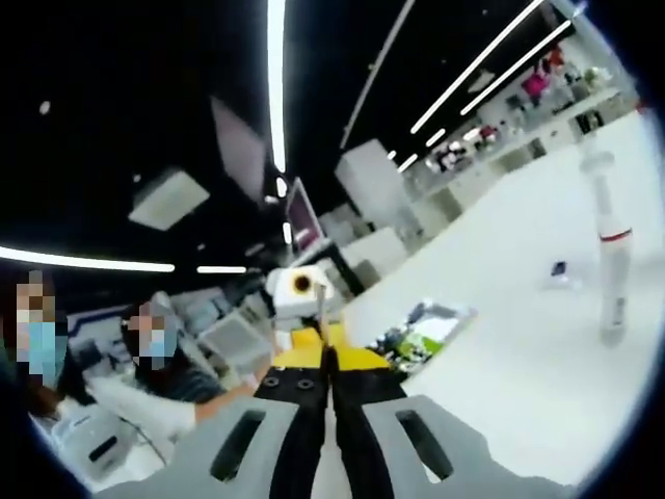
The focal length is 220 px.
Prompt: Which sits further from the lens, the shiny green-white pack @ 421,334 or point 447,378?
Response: The shiny green-white pack @ 421,334 is further away.

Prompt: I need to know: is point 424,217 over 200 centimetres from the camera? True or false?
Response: true

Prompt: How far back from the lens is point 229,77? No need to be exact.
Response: I'd say 159 centimetres.

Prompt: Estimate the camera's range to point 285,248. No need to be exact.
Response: It's about 471 centimetres away.

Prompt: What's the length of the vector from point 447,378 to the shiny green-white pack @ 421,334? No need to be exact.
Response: Best guess: 10 centimetres.

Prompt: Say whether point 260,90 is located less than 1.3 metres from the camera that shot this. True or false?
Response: false

